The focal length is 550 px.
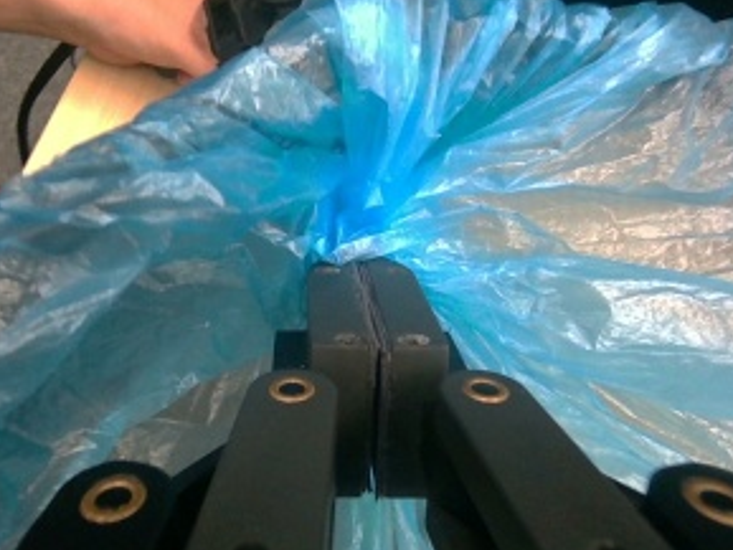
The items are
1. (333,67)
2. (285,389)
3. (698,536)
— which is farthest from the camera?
(333,67)

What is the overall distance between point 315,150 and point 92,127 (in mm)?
273

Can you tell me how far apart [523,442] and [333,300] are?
0.147ft

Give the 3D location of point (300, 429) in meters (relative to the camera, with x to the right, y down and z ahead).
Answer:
(-0.008, 0.019, 0.066)

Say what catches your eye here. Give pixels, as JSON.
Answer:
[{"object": "bag", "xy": [536, 143]}]

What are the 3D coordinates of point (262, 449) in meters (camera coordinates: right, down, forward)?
(-0.012, 0.020, 0.062)

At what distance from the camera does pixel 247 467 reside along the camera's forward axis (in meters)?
0.06

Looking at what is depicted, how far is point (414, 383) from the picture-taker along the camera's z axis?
86mm

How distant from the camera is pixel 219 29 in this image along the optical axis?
0.997ft

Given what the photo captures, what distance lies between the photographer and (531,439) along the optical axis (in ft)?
0.22

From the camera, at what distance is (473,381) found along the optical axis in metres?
0.08

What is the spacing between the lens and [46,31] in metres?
0.33

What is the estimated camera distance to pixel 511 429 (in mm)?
69

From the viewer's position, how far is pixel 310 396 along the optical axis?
73 mm

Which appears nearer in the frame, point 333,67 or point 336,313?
point 336,313

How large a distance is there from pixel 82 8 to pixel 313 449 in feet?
1.15

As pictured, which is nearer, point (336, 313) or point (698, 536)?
point (698, 536)

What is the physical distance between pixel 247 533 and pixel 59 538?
18 mm
